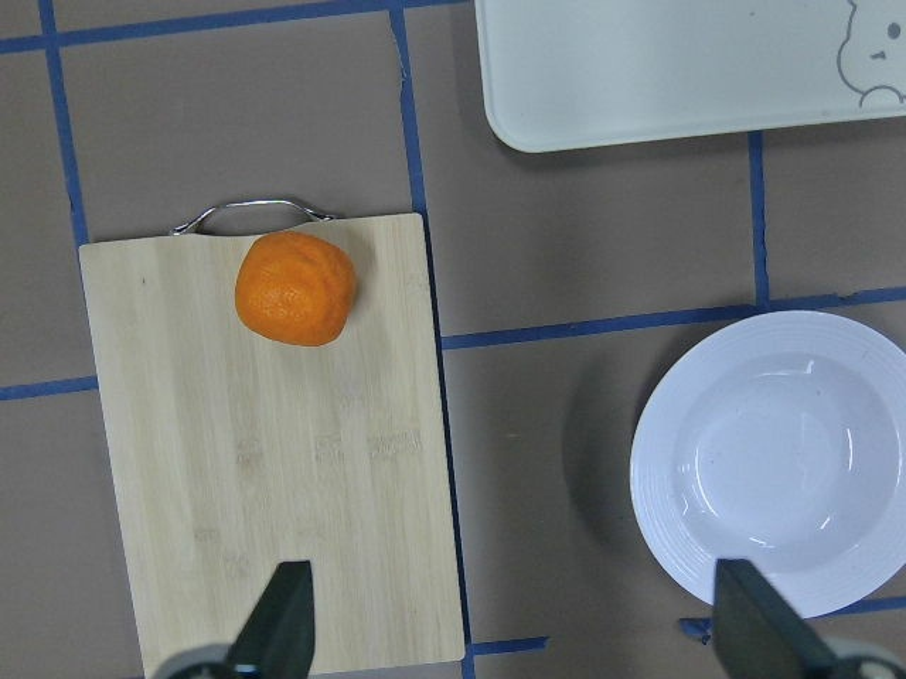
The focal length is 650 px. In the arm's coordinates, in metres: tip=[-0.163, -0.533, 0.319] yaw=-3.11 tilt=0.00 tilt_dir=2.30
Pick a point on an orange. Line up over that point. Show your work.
Orange: at (293, 289)
Spot straight below the gripper: (473, 372)
Gap right in the picture ≈ -0.109 m
Gap up in the picture ≈ 0.064 m
Picture right, in the arm's axes = (cos(yaw), sin(yaw)) = (cos(-3.11), sin(-3.11)) = (-1.000, -0.032)
Picture up, in the arm's axes = (-sin(yaw), cos(yaw)) = (0.032, -1.000)
Move = gap right · picture right + gap up · picture up = -0.109 · (-1.000, -0.032) + 0.064 · (0.032, -1.000) = (0.111, -0.061) m
Target = tip + move = (-0.163, -0.533) + (0.111, -0.061) = (-0.052, -0.594) m
Distance to move = √(0.111² + (-0.061)²) = 0.127 m
Lined up already (within 0.02 m)? 0.127 ≥ 0.02, so no
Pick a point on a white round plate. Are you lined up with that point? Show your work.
White round plate: at (776, 456)
Spot straight below the gripper: (473, 372)
Gap right in the picture ≈ 0.223 m
Gap up in the picture ≈ -0.064 m
Picture right, in the arm's axes = (cos(yaw), sin(yaw)) = (cos(-3.11), sin(-3.11)) = (-1.000, -0.032)
Picture up, in the arm's axes = (-sin(yaw), cos(yaw)) = (0.032, -1.000)
Move = gap right · picture right + gap up · picture up = 0.223 · (-1.000, -0.032) + (-0.064) · (0.032, -1.000) = (-0.225, 0.057) m
Target = tip + move = (-0.163, -0.533) + (-0.225, 0.057) = (-0.388, -0.476) m
Distance to move = √((-0.225)² + 0.057²) = 0.232 m
Lined up (within 0.02 m)? 0.232 ≥ 0.02, so no
